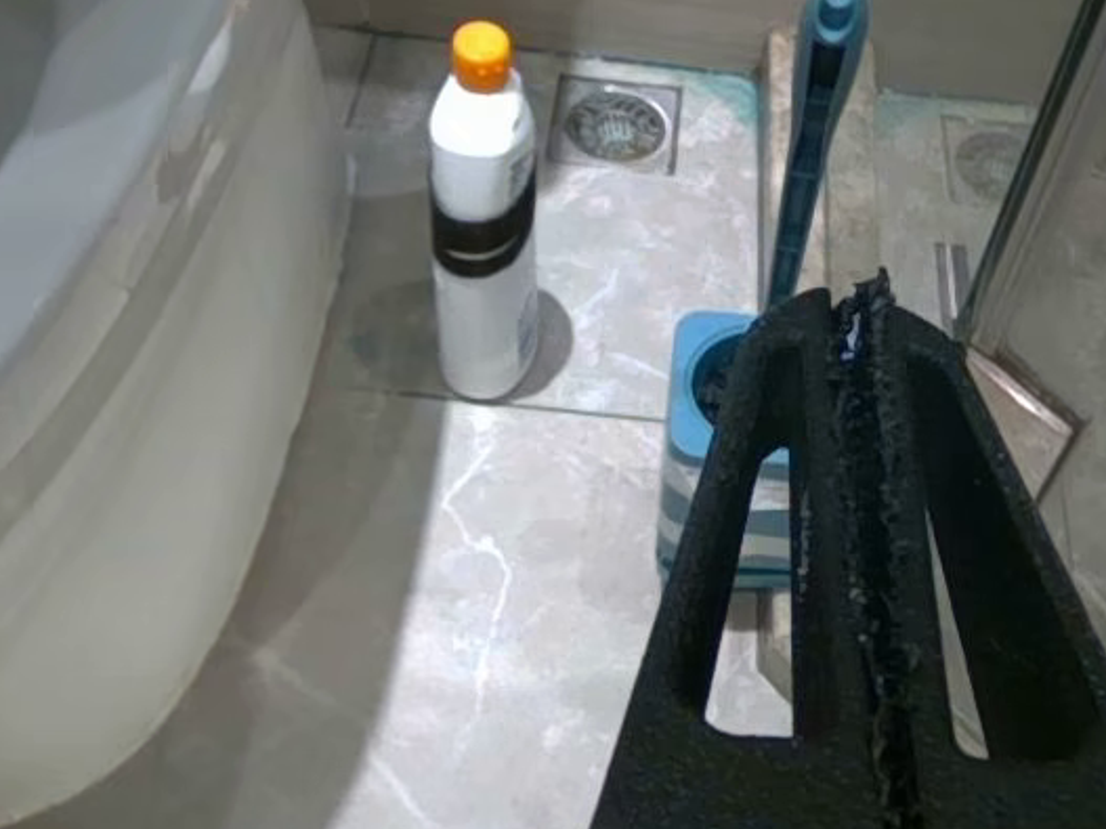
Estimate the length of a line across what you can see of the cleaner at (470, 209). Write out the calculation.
Real span ≈ 6.1 cm
Edge pixels: (431, 210), (534, 209)
Apparent span = sqrt((534 - 431)^2 + (210 - 209)^2) = 103 px
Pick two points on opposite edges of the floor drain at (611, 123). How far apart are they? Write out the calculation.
Real span ≈ 9.1 cm
Edge pixels: (557, 117), (671, 131)
Apparent span = sqrt((671 - 557)^2 + (131 - 117)^2) = 115 px
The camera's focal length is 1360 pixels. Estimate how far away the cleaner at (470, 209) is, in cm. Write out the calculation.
Distance = focal length * real span / apparent span = 1360 * 6.1 / 103 = 80.5 cm
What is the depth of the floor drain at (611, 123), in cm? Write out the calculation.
Distance = focal length * real span / apparent span = 1360 * 9.1 / 115 = 107.6 cm
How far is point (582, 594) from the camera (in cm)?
84.1
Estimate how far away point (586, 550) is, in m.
0.86
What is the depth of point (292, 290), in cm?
85.3
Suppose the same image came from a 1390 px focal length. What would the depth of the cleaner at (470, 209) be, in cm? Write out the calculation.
Distance = focal length * real span / apparent span = 1390 * 6.1 / 103 = 82.3 cm
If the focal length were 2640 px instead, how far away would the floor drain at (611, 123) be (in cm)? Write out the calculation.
Distance = focal length * real span / apparent span = 2640 * 9.1 / 115 = 208.9 cm
